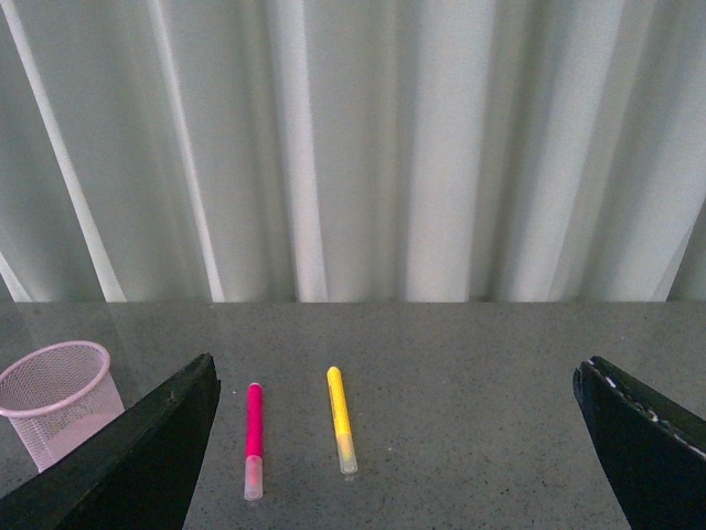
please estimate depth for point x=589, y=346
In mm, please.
558mm
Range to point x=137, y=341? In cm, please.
57.9cm
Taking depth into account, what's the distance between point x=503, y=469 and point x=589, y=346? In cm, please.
24.3cm
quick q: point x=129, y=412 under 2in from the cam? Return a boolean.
false
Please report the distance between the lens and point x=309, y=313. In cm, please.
63.4cm
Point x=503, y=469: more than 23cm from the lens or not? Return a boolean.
true
